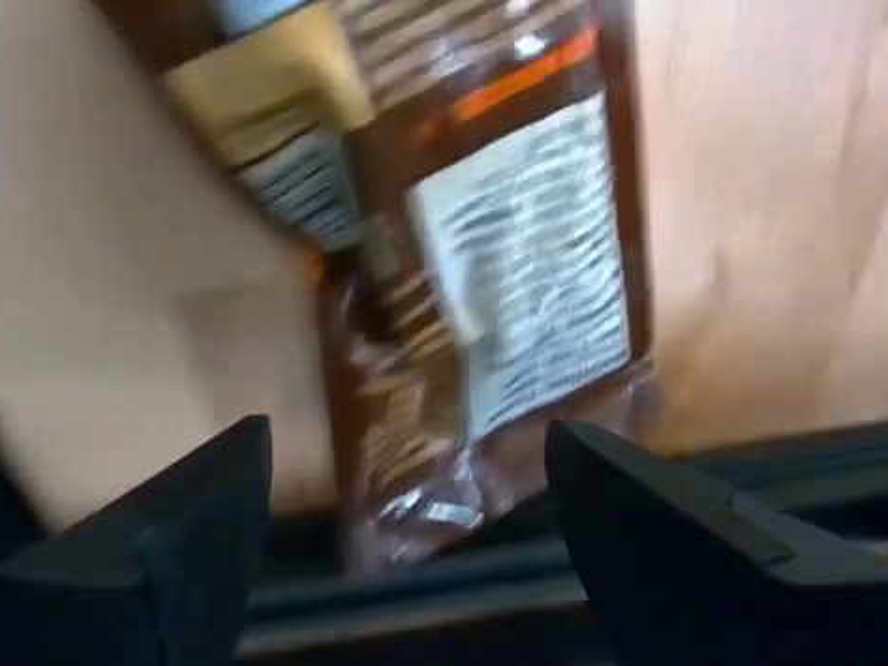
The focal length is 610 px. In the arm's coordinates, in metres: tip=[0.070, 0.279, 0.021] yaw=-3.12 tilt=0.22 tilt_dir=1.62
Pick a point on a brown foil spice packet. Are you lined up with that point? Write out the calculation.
Brown foil spice packet: at (487, 338)
Spot straight below the gripper: (418, 409)
Error right in the image ≈ 0.011 m
Error up in the image ≈ 0.015 m
Image right, in the arm's axes = (cos(yaw), sin(yaw)) = (cos(-3.12), sin(-3.12)) = (-1.000, -0.022)
Image up, in the arm's axes = (-sin(yaw), cos(yaw)) = (0.022, -1.000)
Move = error right × image right + error up × image up = 0.011 × (-1.000, -0.022) + 0.015 × (0.022, -1.000) = (-0.011, -0.015) m
Target = tip + move = (0.070, 0.279) + (-0.011, -0.015) = (0.059, 0.264) m
Distance to move = √((-0.011)² + (-0.015)²) = 0.019 m
Lined up (within 0.02 m)? 0.019 < 0.02, so yes
